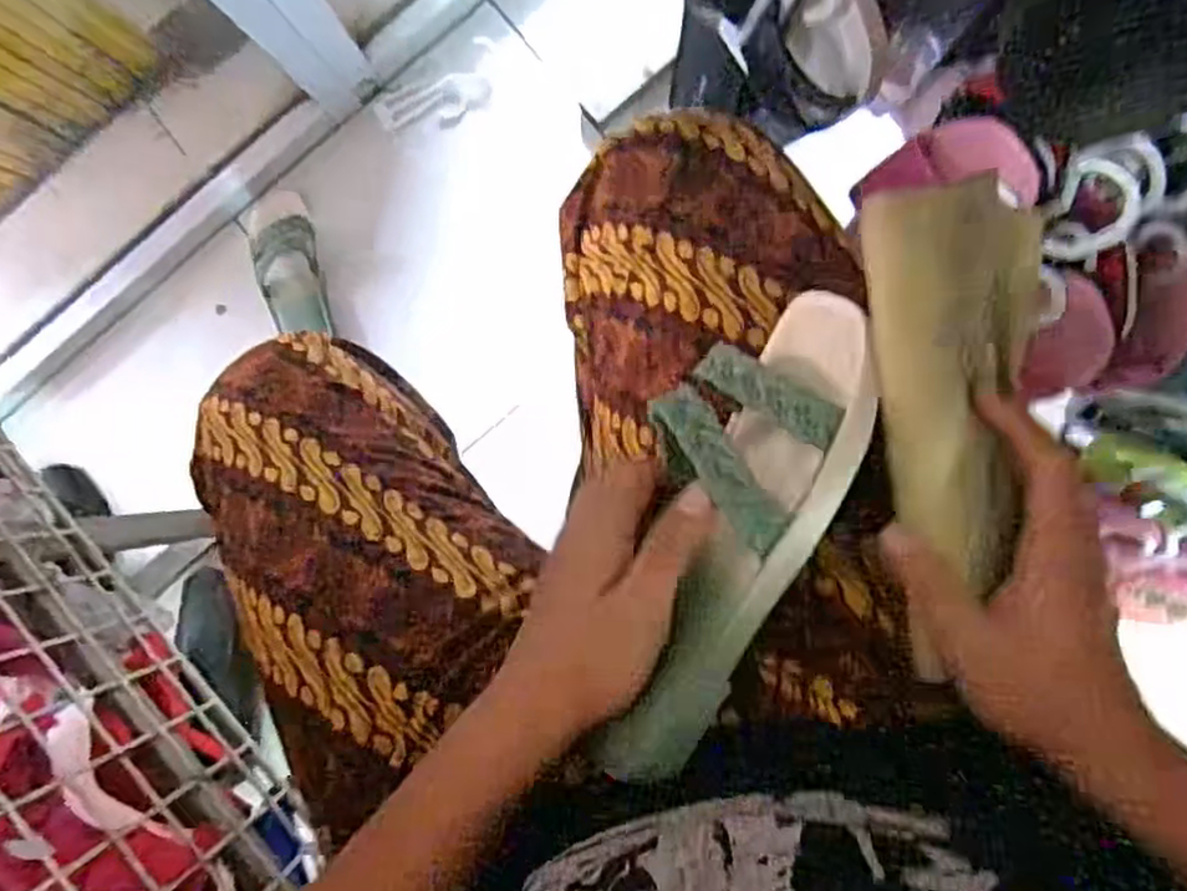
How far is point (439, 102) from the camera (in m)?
1.030
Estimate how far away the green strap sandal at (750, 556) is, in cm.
35.0
